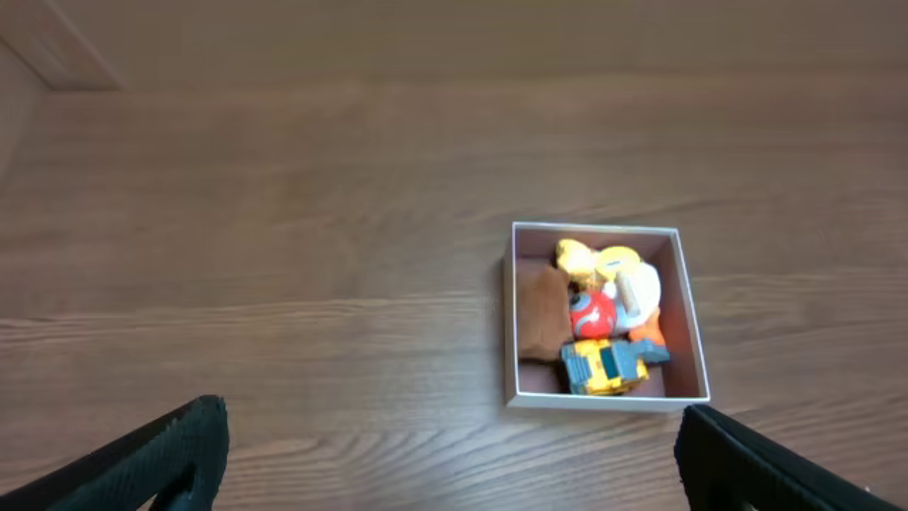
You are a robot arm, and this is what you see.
- the brown plush at 544,317 horizontal side vs hand: right
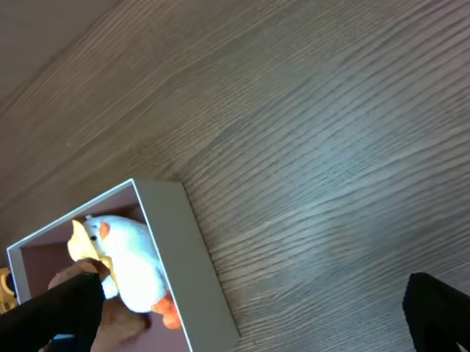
- the brown plush horizontal side vs hand: left
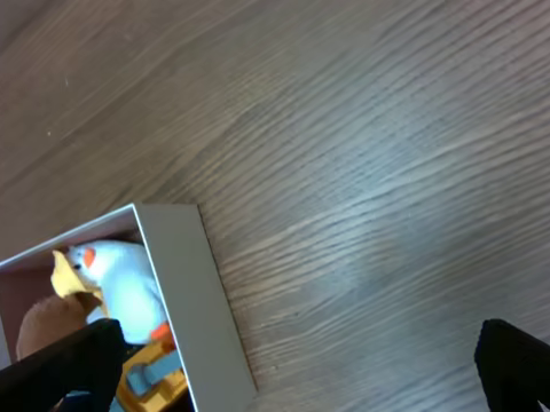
- the brown plush horizontal side vs hand: left
